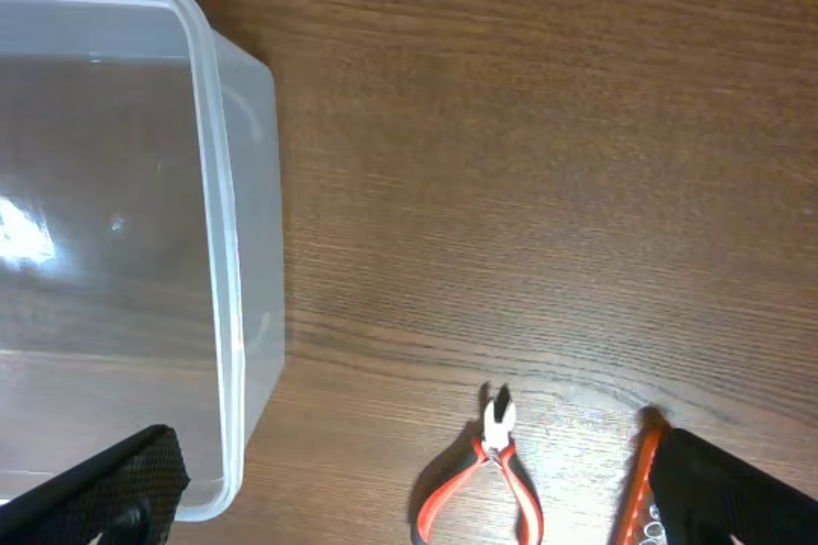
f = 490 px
<question>Relative to my fingertips, how far to the side is the container at (108, 332)?</question>
<answer>17.2 centimetres left, approximately.</answer>
<question>how much distance between gripper fingers and the pliers at (493, 445)</question>
<answer>About 19.5 centimetres straight-line.</answer>
<question>Would a 7 centimetres advance of the TCP along its approach vector fall short of the container at (108, 332)?</question>
<answer>Yep.</answer>
